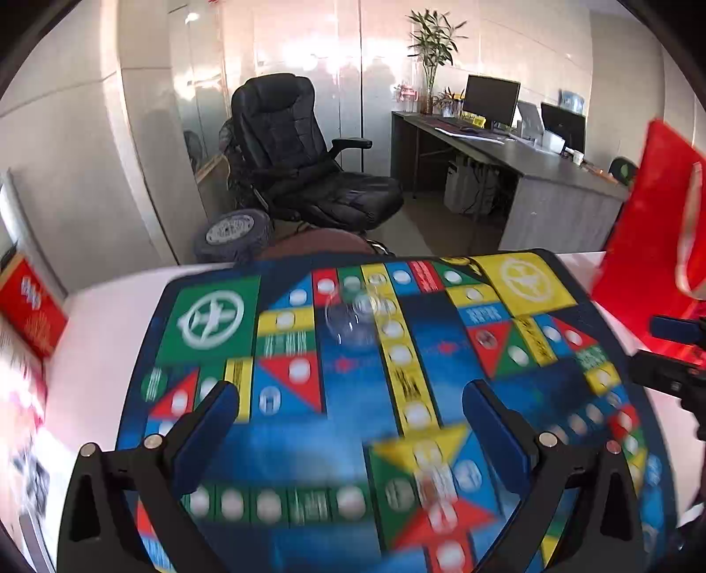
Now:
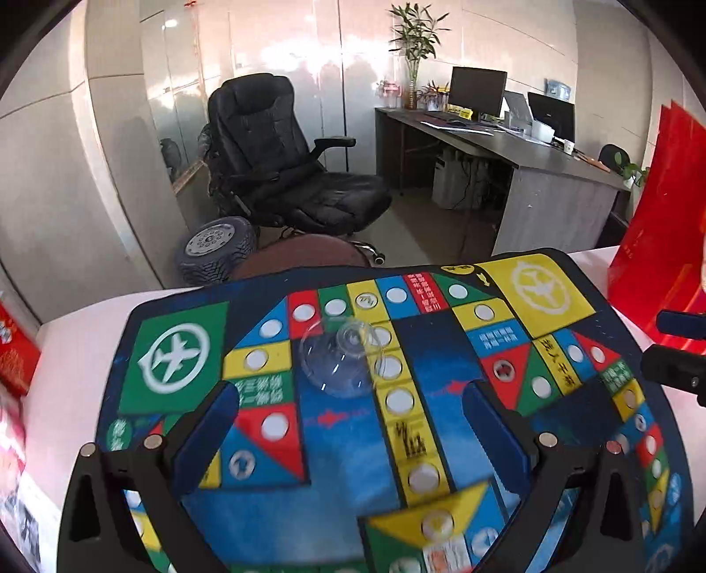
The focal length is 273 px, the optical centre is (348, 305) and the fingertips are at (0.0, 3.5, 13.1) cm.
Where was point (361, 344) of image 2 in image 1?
[372, 310]
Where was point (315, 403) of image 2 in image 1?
[333, 353]
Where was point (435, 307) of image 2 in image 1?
[433, 287]
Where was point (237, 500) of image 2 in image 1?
[263, 429]
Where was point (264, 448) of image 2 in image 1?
[289, 386]
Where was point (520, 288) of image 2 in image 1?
[507, 278]
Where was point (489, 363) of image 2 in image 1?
[474, 332]
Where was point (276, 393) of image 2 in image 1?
[301, 345]
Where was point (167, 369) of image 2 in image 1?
[205, 327]
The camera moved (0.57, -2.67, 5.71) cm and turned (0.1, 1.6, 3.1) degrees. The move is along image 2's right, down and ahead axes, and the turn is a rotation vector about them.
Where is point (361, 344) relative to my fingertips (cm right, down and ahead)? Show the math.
Same point in image 1: (372, 310)
Lens distortion: small
Corrected for the turn = (372, 310) rotated by (-0.1, -1.6, -3.1) degrees = (365, 309)
Shift in y = 309 - 344 = -35 px
Pixels from centre = 309 - 305 = 4 px
Depth = (focal length * move down - pixels from centre * move ahead) / shift = (273 * (-2.67) - 4 * 5.71) / (-35) = (-728.91 - 22.84) / (-35) = -751.75 / (-35) = 21.5 cm
Right of the camera = (x - centre x) * depth / focal length = (361 - 348) * 21.5 / 273 = 1.0 cm
Down from the camera = (y - centre y) * depth / focal length = (344 - 305) * 21.5 / 273 = 3.1 cm
From the fingertips = (right, down, depth) - fingertips = (1.0, 3.1, 21.5) - (0.0, 3.5, 13.1) = (1.0, -0.4, 8.4) cm
Would closing now pinch that exact spot? no
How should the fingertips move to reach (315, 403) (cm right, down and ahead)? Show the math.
Same point in image 1: (333, 353)
Lens distortion: too large to triangulate
Depth by eye ~ 18.9 cm
Right of the camera ~ -2.4 cm
Down from the camera ~ 7.1 cm
From the fingertips = (right, down, depth) - fingertips = (-2.4, 7.1, 18.9) - (0.0, 3.5, 13.1) = (-2.4, 3.6, 5.8) cm
Would closing now pinch that exact spot? no
